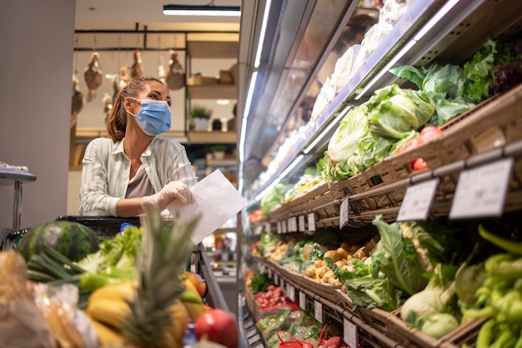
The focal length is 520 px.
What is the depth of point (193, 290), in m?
1.433
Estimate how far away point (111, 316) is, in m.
1.164
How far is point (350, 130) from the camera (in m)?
2.404
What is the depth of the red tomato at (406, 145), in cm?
171.3
